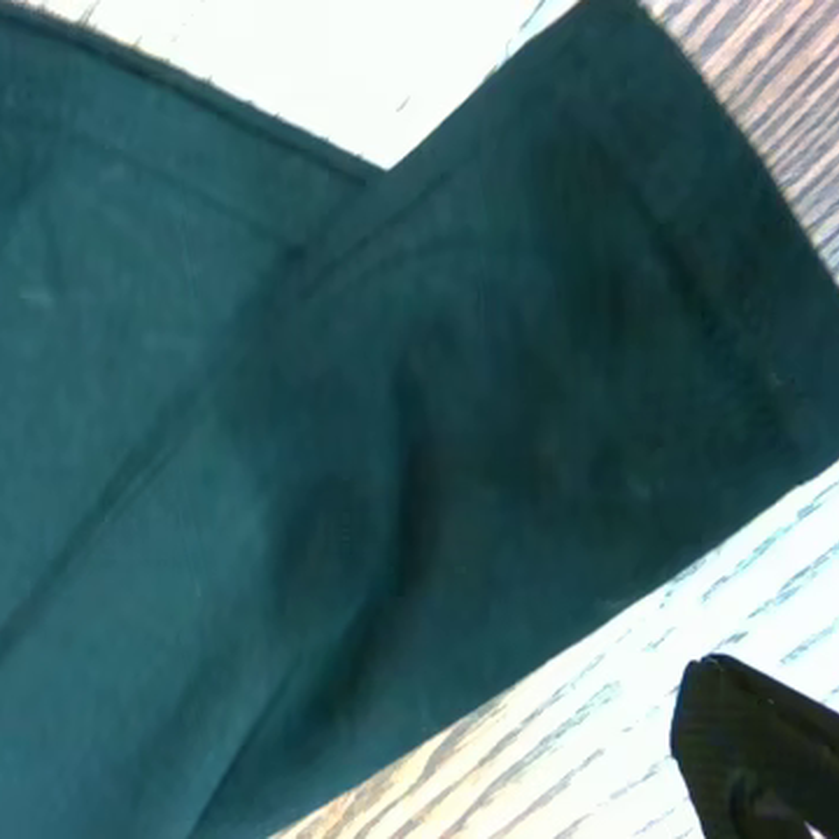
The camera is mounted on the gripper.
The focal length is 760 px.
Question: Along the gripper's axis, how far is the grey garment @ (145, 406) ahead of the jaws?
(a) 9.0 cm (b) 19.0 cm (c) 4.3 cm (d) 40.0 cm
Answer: (a)

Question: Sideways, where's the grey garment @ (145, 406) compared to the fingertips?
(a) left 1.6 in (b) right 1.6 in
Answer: (a)

